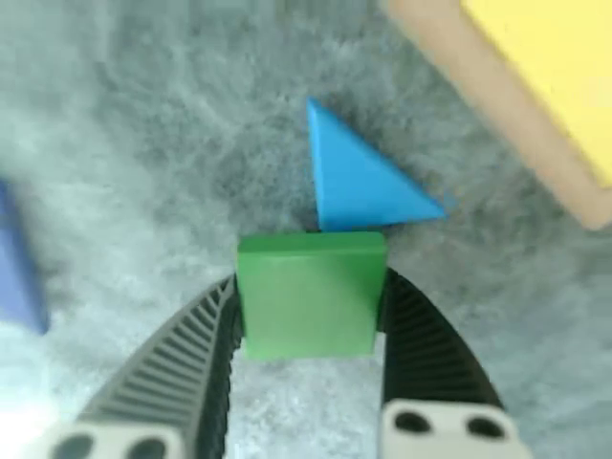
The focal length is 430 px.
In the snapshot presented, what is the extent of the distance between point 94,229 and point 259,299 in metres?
0.056

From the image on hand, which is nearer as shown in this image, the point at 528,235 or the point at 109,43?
the point at 109,43

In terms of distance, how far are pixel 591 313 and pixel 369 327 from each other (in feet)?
0.288

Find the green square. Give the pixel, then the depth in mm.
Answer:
[309, 296], 115 mm

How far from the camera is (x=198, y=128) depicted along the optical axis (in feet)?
0.370

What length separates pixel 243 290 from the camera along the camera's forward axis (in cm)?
11.4

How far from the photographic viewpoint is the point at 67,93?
0.108 metres

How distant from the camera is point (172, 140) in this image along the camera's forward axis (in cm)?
11.4

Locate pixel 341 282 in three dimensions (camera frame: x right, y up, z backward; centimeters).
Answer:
(0.9, -1.4, -11.3)

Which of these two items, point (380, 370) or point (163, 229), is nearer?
point (163, 229)

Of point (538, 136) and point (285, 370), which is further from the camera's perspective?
point (285, 370)

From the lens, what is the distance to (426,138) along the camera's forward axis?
0.116 m

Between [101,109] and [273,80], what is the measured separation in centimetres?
4.4

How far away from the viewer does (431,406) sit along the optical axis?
7.6cm

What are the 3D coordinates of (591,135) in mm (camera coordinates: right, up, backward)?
(71, 24, -107)

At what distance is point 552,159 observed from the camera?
4.43 inches

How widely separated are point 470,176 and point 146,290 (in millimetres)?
107

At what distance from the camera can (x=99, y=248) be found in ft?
0.437

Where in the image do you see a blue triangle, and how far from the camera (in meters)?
(359, 186), 0.112 meters
